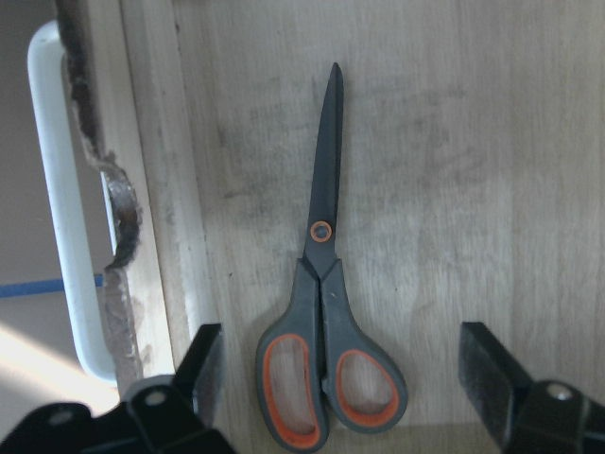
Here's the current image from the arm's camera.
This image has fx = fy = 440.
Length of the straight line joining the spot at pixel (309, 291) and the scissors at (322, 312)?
1.3cm
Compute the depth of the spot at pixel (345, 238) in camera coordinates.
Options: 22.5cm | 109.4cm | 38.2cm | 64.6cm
22.5cm
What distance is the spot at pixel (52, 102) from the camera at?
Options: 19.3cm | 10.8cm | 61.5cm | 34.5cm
19.3cm
